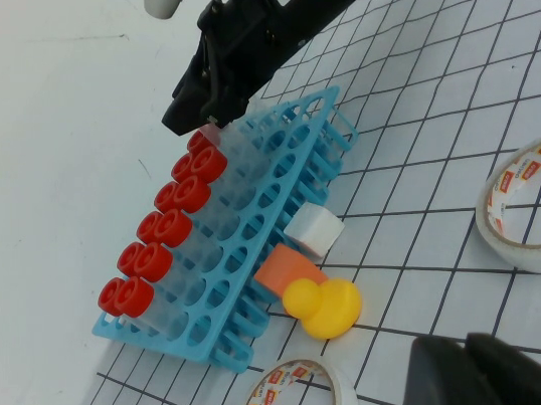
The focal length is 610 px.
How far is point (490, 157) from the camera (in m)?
0.427
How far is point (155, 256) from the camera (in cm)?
46.7
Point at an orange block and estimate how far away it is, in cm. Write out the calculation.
Location: (287, 264)
Edges: (277, 295), (305, 257)
Span in the image = √((305 - 277)² + (295 - 257)²) = 47 px
Real span ≈ 3.5 cm
Distance from the camera = focal length × real span / span in the image = 610 × 3.5 / 47 = 45.4 cm
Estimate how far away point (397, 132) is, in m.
0.522
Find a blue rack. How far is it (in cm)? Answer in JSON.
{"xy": [296, 133], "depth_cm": 54.5}
